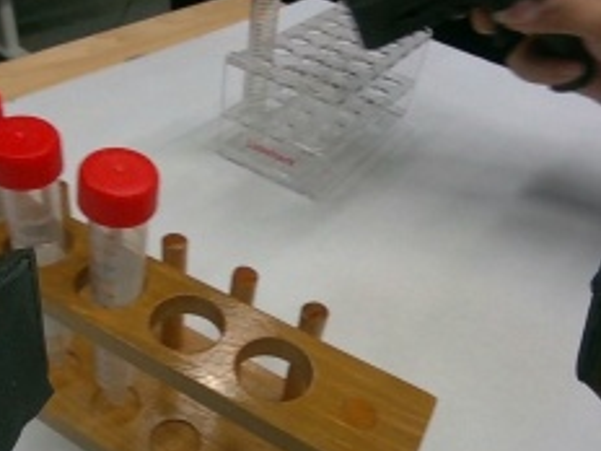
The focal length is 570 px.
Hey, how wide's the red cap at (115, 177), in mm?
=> 20 millimetres.
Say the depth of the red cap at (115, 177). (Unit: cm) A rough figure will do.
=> 15 centimetres.
